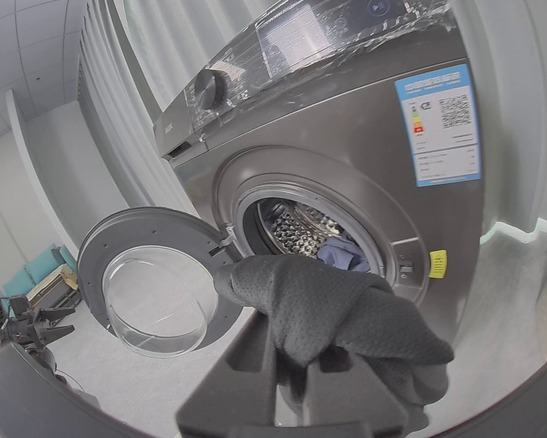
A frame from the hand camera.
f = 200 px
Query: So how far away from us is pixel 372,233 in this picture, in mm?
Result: 259 millimeters
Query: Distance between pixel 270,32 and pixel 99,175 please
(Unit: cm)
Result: 377.9 centimeters
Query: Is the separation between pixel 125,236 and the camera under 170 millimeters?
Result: No
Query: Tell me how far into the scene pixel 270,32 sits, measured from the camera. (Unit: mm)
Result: 158 millimeters
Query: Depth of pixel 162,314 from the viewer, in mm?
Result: 483 millimeters
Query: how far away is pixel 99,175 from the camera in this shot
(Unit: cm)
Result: 262.8 centimeters
